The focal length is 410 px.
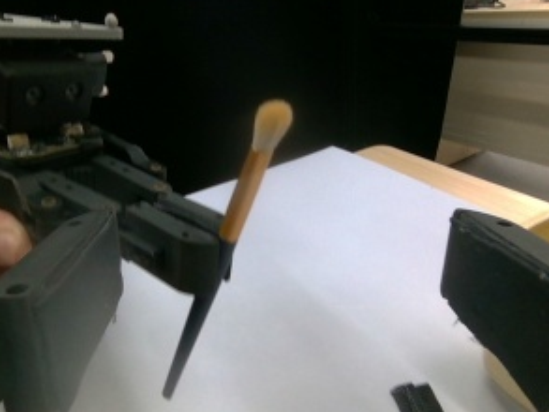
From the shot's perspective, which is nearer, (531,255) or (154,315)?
(531,255)

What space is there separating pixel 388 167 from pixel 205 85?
0.567 meters

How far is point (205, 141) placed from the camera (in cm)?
99.6

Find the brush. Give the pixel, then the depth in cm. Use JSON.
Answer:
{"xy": [248, 193], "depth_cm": 12.4}

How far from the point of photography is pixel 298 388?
28.0 cm

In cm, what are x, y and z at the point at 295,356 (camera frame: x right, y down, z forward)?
(1.5, 11.1, 30.3)

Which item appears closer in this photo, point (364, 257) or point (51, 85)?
point (51, 85)

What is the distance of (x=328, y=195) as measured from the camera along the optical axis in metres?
0.517

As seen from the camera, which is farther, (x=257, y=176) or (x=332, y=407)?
(x=332, y=407)

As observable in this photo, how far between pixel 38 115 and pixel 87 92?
1.02 inches

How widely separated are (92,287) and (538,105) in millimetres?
1632

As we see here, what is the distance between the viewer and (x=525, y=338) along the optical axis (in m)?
0.078

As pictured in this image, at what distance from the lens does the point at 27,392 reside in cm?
6.2

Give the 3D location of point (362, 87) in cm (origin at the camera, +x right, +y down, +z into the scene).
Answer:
(30.9, -42.3, 146.5)

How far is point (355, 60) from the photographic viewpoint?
1390 mm

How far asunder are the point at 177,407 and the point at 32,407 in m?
0.235

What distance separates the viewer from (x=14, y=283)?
0.061m

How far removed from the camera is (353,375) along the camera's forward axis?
28.6 centimetres
